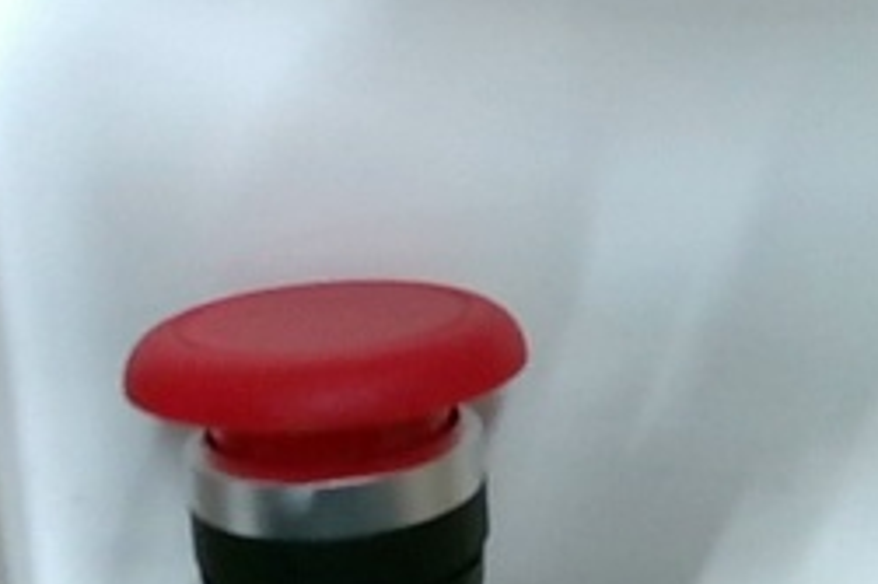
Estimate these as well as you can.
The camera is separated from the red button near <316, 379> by 0.130 m.
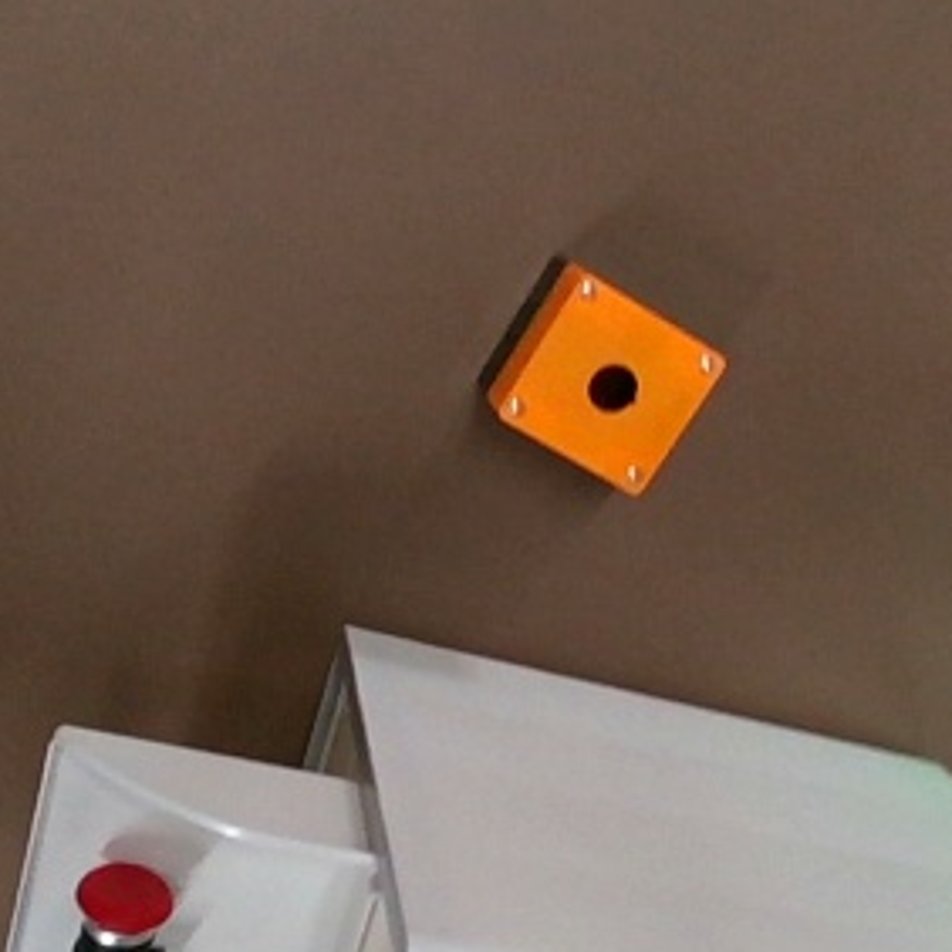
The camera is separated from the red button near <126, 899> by 0.515 m.
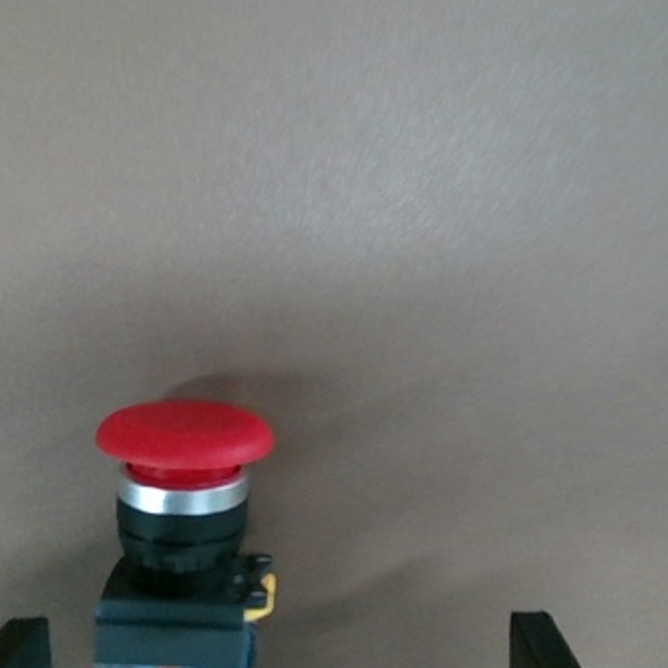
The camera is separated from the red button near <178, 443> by 0.178 m.
